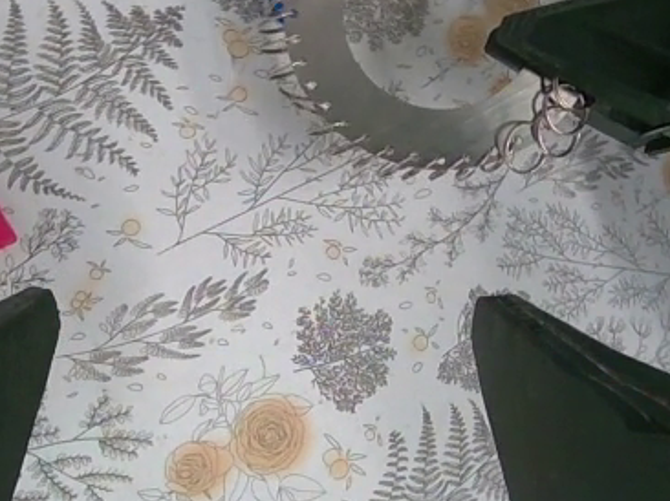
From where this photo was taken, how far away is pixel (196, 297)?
Around 13.9 inches.

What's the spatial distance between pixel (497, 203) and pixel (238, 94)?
6.5 inches

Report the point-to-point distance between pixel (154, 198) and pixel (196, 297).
Somewhere around 2.1 inches.

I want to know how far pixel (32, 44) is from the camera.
The depth is 12.7 inches.

